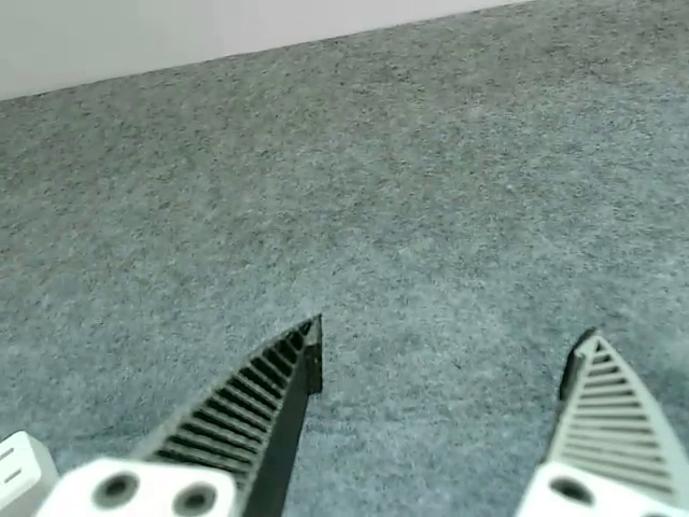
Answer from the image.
| further back: the point at <194, 327> or the point at <70, 271> | The point at <70, 271>. |
| camera range to the point at <664, 385> | 18.7 cm. |
| the point at <565, 318> distance from viewpoint | 21.0 cm. |
| the point at <252, 214> depth estimate | 28.1 cm. |
